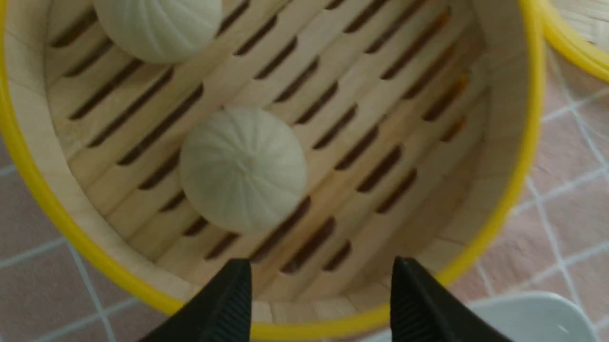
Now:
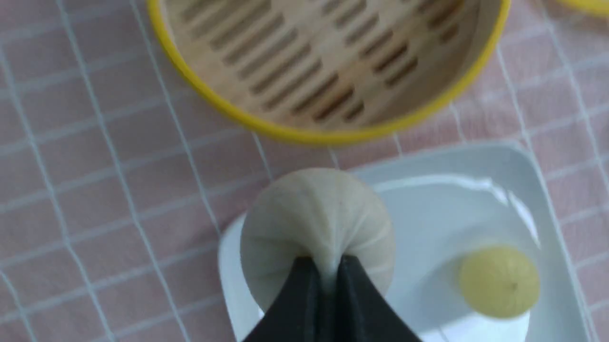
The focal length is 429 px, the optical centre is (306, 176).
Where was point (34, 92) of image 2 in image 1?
out of view
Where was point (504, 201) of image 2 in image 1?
out of view
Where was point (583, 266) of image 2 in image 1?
out of view
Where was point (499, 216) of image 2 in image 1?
out of view
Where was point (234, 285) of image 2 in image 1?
out of view
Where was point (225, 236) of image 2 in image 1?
out of view
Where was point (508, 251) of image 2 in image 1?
out of view
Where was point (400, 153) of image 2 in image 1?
hidden
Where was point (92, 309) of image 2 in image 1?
out of view
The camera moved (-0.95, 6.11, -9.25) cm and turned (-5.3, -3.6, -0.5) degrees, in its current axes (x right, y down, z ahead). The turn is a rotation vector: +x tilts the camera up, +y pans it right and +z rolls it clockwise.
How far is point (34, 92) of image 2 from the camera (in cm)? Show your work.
Match in image 1: out of view, so can't triangulate
Depth by eye ≈ 30.0 cm
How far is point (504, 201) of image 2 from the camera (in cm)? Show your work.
Match in image 1: out of view, so can't triangulate
Depth by eye ≈ 32.3 cm
